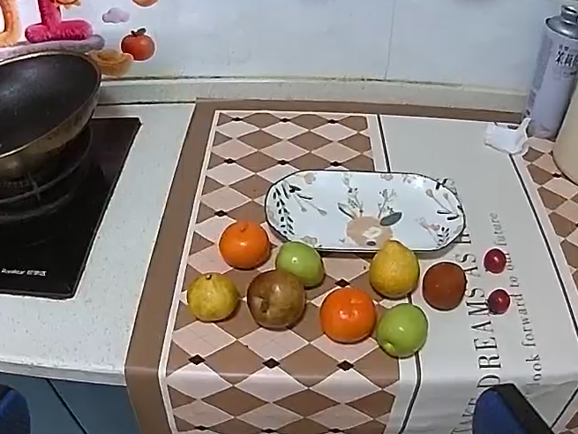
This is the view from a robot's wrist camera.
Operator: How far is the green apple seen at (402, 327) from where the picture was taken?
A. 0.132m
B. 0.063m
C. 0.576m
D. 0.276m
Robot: C
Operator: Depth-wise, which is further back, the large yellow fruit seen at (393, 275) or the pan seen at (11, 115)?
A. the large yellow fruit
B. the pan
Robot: B
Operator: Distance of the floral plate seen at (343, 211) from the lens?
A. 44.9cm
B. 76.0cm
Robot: B
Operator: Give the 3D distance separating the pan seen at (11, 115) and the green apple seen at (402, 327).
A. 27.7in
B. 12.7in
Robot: A
